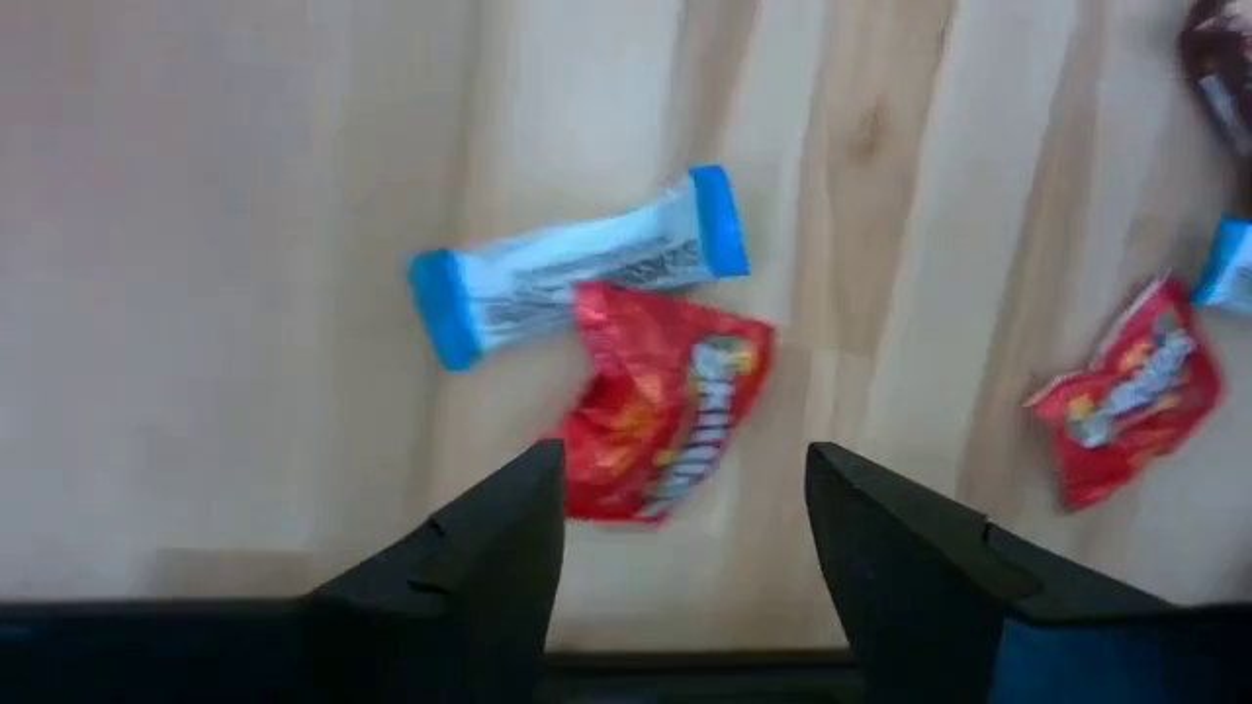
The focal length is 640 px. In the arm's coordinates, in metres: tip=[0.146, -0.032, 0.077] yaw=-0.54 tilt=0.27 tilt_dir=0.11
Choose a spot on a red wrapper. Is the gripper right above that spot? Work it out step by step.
Red wrapper: at (679, 352)
Where the gripper would land: (615, 380)
Gap right in the image ~ 0.018 m
Gap up in the image ~ 0.006 m
Image right, in the arm's axes = (cos(yaw), sin(yaw)) = (cos(-0.54), sin(-0.54)) = (0.858, -0.514)
Image up, in the arm's axes = (-sin(yaw), cos(yaw)) = (0.514, 0.858)
Move = gap right * image right + gap up * image up = 0.018 * (0.858, -0.514) + 0.006 * (0.514, 0.858) = (0.019, -0.004) m
Target = tip + move = (0.146, -0.032) + (0.019, -0.004) = (0.165, -0.036) m
Length of the move = sqrt(0.019**2 + (-0.004)**2) = 0.019 m
Lined up (within 0.02 m)? 0.019 < 0.02, so yes
